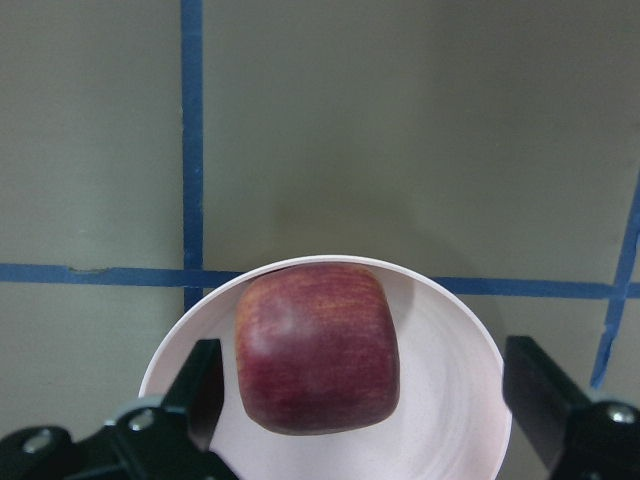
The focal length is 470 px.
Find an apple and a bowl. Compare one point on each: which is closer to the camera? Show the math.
Apple: pixel (318, 360), depth ~ 17.9 cm
Bowl: pixel (447, 429), depth ~ 27.3 cm
Compare the depths: 17.9 < 27.3
Closer: apple
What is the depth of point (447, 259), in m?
0.255
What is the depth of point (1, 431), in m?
0.261
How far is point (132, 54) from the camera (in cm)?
21.8
